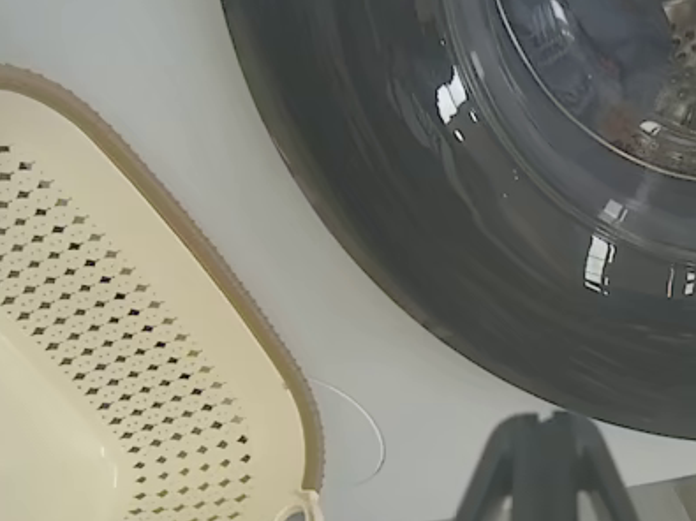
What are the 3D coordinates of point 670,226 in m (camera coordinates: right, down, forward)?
(0.171, -0.018, 0.439)

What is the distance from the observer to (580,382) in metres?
0.442

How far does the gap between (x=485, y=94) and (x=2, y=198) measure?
0.853 ft

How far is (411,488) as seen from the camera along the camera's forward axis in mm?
613

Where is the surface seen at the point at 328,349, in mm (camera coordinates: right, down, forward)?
(-10, 57, 566)

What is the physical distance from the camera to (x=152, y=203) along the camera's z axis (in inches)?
19.44

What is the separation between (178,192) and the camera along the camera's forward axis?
537mm

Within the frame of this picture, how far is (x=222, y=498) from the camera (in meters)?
0.535

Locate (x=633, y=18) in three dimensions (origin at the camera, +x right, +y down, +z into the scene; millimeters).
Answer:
(140, -121, 413)

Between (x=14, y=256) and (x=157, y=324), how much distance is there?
82 mm

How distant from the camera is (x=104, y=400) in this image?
569 mm

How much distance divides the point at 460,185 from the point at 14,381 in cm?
29.1

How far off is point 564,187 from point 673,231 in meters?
0.064

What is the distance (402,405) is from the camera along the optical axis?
1.876 feet

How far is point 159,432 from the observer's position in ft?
1.866

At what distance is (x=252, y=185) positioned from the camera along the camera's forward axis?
1.690 ft

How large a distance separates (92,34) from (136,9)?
0.033 m
